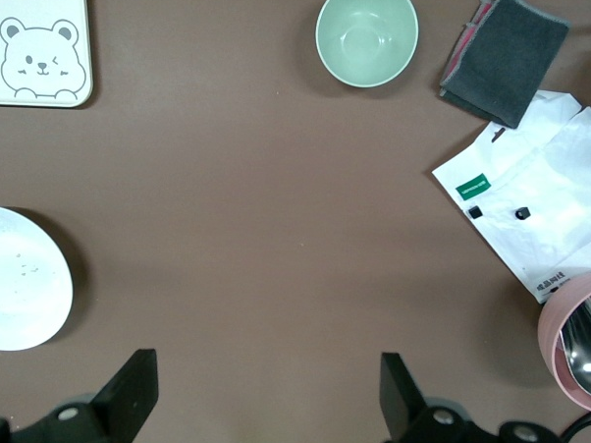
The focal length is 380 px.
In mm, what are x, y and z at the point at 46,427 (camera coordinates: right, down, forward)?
(-66, 55, 100)

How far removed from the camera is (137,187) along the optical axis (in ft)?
1.80

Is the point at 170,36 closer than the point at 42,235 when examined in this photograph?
Yes

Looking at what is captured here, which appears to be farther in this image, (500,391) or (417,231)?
(500,391)

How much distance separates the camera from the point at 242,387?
0.61 meters

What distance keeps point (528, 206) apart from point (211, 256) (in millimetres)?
462

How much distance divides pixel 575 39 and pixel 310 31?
34.4 cm

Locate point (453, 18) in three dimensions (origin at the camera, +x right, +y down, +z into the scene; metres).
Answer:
(0.204, -0.264, 0.488)

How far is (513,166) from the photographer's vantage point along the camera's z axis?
0.52m

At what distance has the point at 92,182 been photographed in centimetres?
54.9

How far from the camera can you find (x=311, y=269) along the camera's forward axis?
0.57 meters

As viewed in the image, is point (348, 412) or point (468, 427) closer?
point (468, 427)

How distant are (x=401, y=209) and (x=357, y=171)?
8.3 centimetres

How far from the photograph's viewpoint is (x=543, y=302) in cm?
56.1

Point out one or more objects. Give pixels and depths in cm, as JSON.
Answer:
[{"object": "plate", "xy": [21, 277], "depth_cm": 57.5}]

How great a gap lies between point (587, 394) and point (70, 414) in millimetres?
637

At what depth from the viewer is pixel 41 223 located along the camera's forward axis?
0.56m

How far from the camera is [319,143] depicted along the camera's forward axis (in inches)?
20.74
